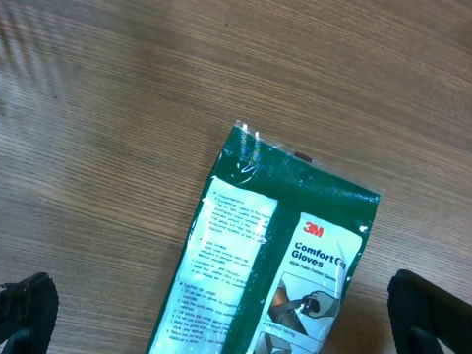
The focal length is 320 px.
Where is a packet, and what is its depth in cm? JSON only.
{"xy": [274, 258], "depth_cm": 23.5}
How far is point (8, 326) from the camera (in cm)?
7.3
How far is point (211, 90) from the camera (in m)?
0.248
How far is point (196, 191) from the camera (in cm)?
24.1
